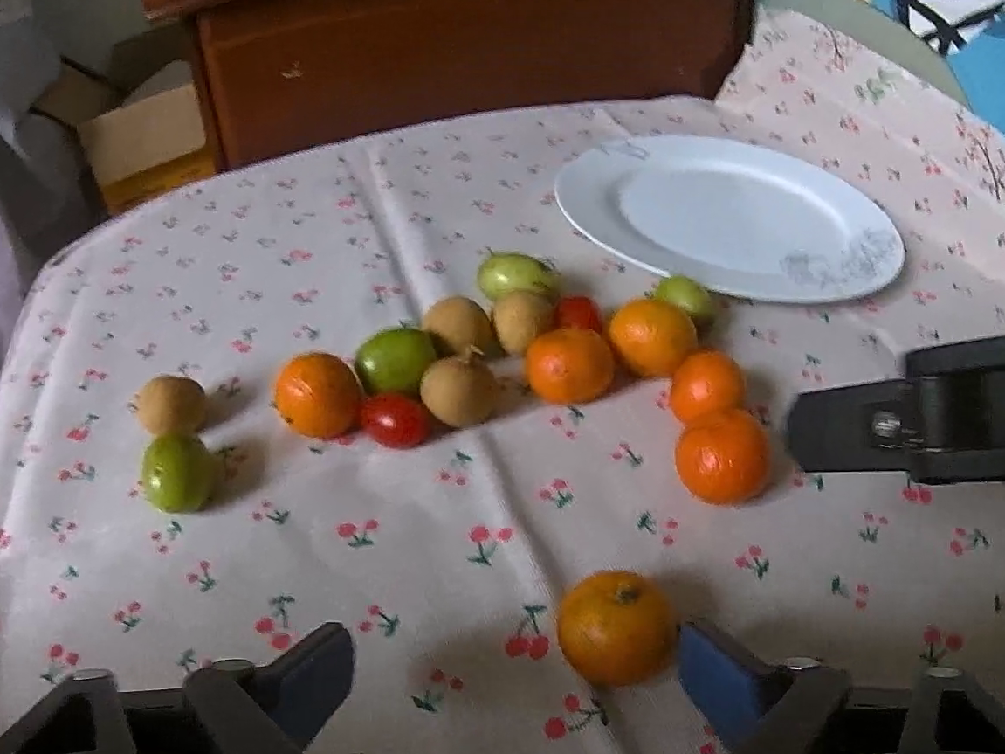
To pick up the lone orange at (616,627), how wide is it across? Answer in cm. 3.0
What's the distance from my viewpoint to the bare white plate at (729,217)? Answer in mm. 344
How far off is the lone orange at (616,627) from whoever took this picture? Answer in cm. 15.9
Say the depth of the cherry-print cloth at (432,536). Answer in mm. 209
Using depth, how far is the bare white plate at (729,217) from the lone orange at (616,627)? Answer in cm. 28.0
